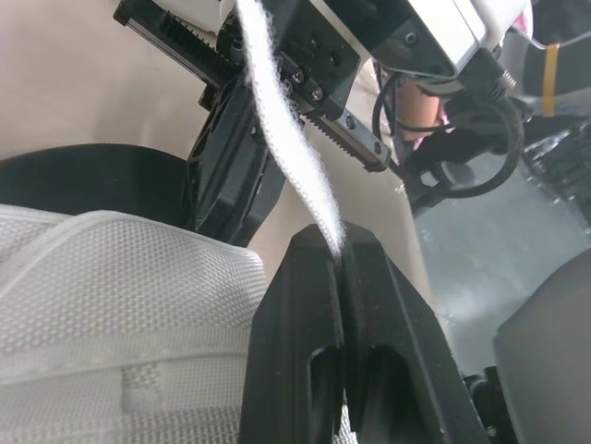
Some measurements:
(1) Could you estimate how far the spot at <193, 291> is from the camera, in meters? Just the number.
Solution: 0.087
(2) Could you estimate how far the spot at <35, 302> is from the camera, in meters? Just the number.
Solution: 0.075
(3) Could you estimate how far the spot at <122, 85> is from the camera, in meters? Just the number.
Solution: 0.199
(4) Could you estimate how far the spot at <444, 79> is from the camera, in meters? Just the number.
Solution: 0.106
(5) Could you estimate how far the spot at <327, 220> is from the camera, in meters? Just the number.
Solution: 0.076
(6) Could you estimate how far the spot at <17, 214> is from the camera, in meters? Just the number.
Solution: 0.087
